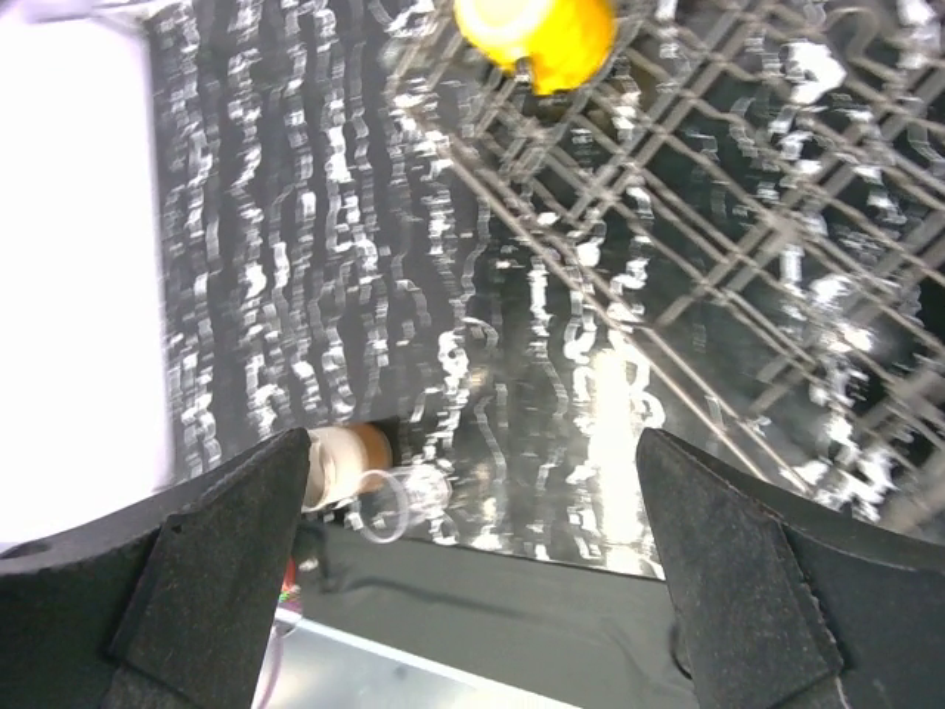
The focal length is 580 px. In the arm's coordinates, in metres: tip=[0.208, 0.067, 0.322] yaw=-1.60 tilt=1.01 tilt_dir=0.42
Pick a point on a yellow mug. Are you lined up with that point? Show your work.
Yellow mug: pixel (563, 36)
Spot straight below the gripper: (733, 384)
Error right in the picture ≈ -0.090 m
Error up in the picture ≈ 0.240 m
Picture right, in the arm's axes = (cos(yaw), sin(yaw)) = (cos(-1.60), sin(-1.60)) = (-0.029, -1.000)
Picture up, in the arm's axes = (-sin(yaw), cos(yaw)) = (1.000, -0.029)
Move = error right × picture right + error up × picture up = -0.090 × (-0.029, -1.000) + 0.240 × (1.000, -0.029) = (0.243, 0.083) m
Goal = tip + move = (0.208, 0.067) + (0.243, 0.083) = (0.451, 0.150) m
Distance to move = √(0.243² + 0.083²) = 0.257 m
Lined up (within 0.02 m)? 0.257 ≥ 0.02, so no
